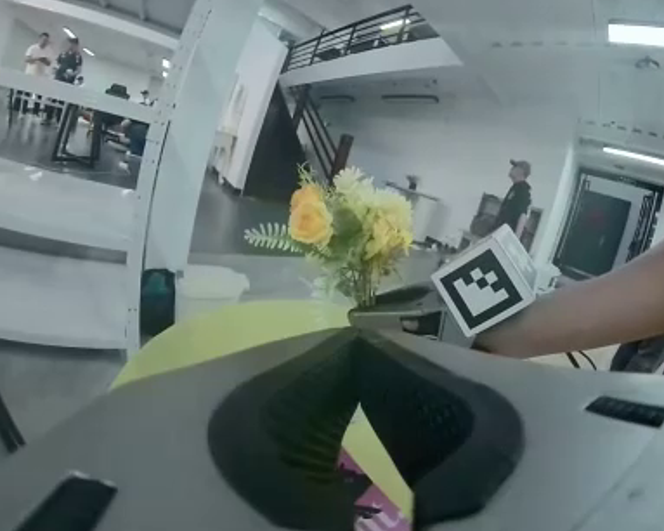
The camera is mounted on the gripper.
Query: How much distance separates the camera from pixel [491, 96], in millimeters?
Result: 2992 millimeters from the camera.
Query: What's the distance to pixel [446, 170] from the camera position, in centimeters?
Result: Its depth is about 373.2 centimeters.
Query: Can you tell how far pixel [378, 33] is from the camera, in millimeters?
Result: Close to 3498 millimeters.
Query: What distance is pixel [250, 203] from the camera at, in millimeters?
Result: Around 3114 millimeters.
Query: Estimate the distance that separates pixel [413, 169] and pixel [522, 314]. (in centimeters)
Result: Straight line: 446.6 centimeters.
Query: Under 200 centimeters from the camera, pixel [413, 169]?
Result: No.
